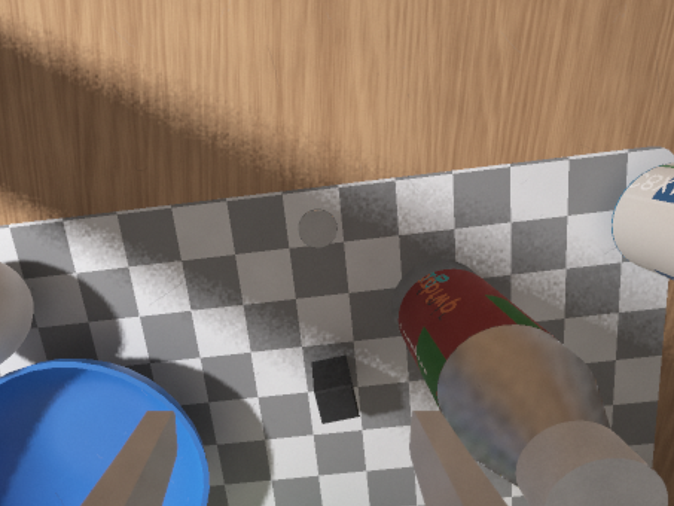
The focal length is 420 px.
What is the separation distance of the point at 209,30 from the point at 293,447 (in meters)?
0.23

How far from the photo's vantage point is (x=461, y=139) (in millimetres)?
208

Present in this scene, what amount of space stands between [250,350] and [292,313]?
0.03 m

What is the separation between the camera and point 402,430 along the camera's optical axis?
0.832ft

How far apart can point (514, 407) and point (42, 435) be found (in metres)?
0.24

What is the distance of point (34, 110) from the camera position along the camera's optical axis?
0.600 ft

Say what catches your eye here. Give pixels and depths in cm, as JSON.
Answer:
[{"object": "bowl", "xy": [63, 450], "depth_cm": 23.2}, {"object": "block", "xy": [334, 390], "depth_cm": 20.9}, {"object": "bottle", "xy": [527, 411], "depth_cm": 13.0}, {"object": "coin", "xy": [317, 228], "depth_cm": 21.1}]

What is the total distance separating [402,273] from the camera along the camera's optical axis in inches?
8.86

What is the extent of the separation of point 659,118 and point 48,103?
0.29 meters

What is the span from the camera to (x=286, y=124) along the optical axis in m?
0.20

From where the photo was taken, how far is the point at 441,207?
217 millimetres

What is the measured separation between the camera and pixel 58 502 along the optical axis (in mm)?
235

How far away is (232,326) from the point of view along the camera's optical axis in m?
0.23

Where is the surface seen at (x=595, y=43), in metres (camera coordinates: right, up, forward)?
(0.117, 0.096, 0.202)

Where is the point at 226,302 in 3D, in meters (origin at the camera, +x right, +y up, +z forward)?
(-0.059, -0.026, 0.220)
